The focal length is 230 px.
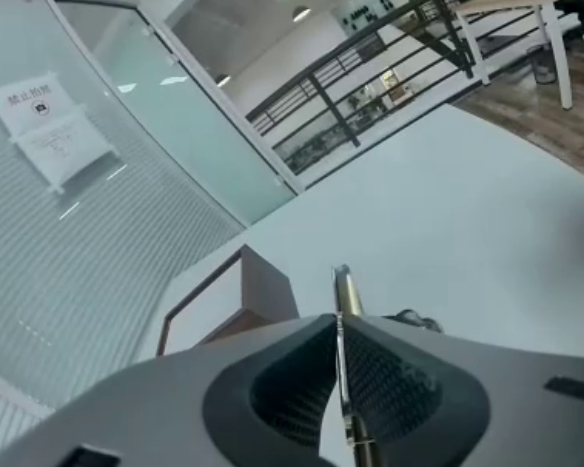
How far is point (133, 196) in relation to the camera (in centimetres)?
85.1

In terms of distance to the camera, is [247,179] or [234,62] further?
[234,62]

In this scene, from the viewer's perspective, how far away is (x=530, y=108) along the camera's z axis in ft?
3.042

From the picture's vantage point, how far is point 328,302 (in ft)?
0.965

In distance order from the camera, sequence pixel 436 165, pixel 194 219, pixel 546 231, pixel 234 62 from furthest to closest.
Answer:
pixel 234 62 → pixel 194 219 → pixel 436 165 → pixel 546 231

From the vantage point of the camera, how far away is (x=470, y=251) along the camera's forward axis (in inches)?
7.75

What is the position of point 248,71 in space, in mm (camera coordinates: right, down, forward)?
(-1095, -3579, 4539)

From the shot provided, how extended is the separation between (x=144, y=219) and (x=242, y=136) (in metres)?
1.307

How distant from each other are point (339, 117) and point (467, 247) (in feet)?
6.983

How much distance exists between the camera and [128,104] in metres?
0.940

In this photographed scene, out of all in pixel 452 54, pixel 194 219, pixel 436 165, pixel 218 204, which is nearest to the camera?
pixel 436 165

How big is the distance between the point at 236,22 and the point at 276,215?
18.349ft

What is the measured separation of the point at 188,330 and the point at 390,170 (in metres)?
0.431

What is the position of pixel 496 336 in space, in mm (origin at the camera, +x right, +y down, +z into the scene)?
(160, 91, 139)

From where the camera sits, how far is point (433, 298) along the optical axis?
0.201 meters

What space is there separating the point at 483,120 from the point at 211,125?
1.875 metres

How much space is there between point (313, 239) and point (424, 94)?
235.5 cm

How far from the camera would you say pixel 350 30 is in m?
4.565

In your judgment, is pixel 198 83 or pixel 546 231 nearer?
pixel 546 231

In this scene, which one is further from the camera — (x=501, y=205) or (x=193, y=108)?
(x=193, y=108)

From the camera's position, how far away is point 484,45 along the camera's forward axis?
1.468 metres

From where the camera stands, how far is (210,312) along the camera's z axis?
361mm

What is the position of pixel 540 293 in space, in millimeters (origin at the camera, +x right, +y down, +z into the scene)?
(199, 58, 127)
